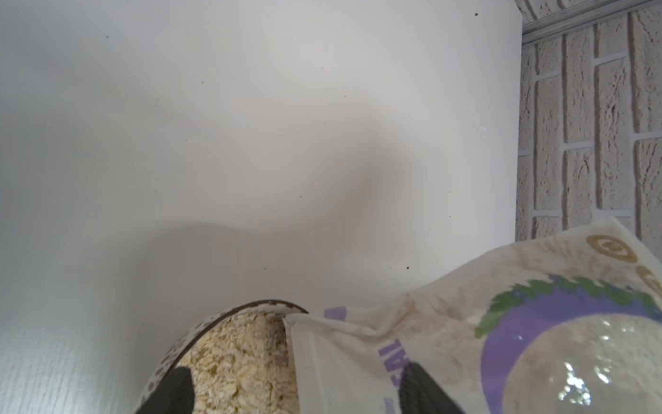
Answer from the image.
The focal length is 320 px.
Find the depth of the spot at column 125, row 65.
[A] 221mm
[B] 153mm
[B] 153mm
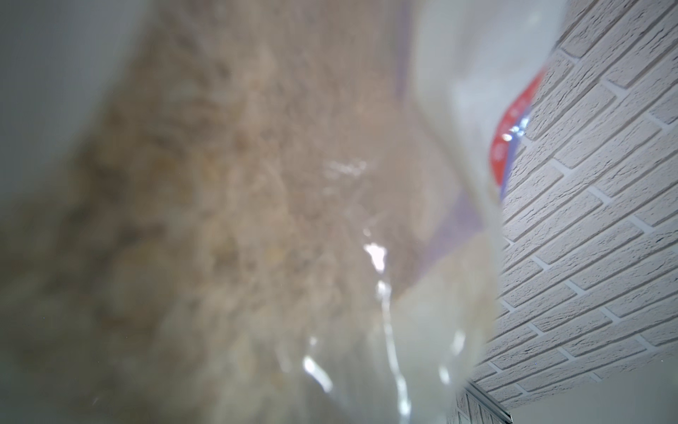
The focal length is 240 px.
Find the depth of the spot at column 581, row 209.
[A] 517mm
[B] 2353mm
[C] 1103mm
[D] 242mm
[A] 517mm
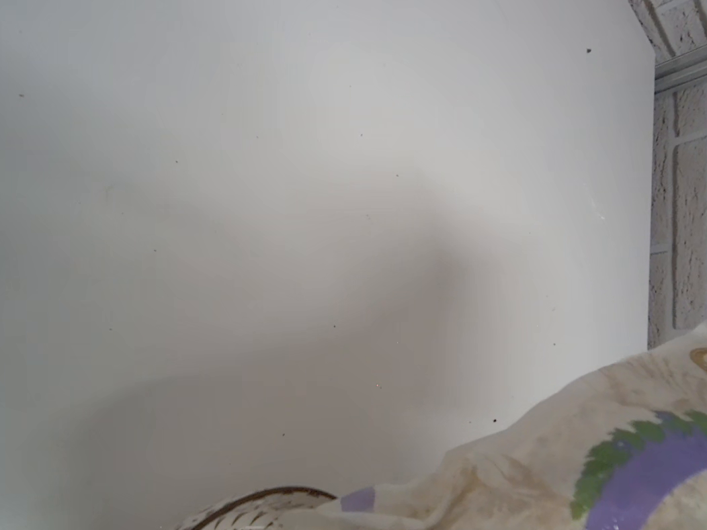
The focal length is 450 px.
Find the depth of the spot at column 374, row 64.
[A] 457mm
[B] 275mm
[B] 275mm
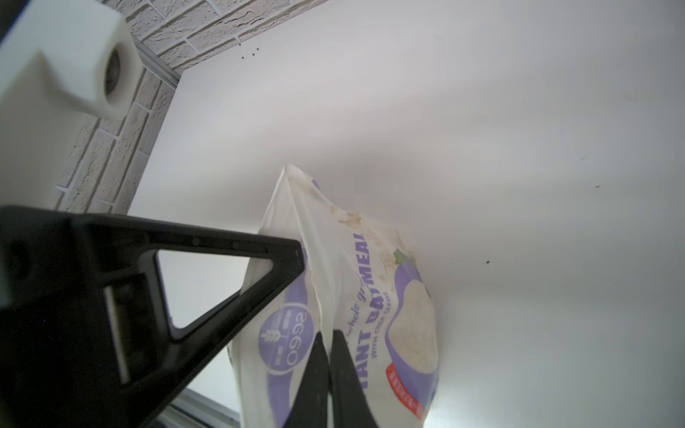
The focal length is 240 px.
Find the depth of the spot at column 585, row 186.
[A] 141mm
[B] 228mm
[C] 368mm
[B] 228mm
